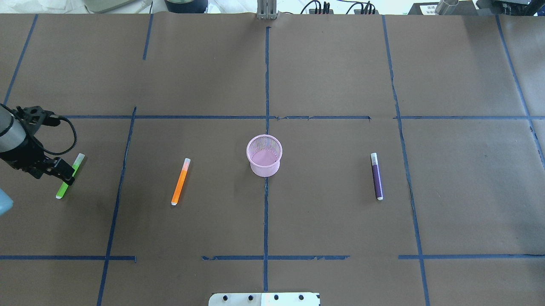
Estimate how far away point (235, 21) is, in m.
1.03
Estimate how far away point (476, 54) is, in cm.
98.4
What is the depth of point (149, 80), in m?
0.94
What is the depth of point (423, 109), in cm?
91.3
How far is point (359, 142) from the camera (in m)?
0.87
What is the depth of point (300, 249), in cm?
76.4
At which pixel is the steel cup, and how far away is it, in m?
(443, 8), 1.077 m
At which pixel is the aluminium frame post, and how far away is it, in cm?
(266, 9), 98.9 cm
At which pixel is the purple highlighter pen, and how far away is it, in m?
(377, 180), 0.826 m
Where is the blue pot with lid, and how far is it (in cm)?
(179, 6), 109.6 cm
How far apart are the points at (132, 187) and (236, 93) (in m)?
0.41
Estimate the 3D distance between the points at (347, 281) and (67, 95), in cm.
97.7
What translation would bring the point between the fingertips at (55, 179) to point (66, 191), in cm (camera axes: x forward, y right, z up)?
4.0, 0.1, -3.8
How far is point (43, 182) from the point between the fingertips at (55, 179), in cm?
9.1
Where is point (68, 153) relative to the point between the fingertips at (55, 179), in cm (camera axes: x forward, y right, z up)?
8.0, -2.1, 6.6
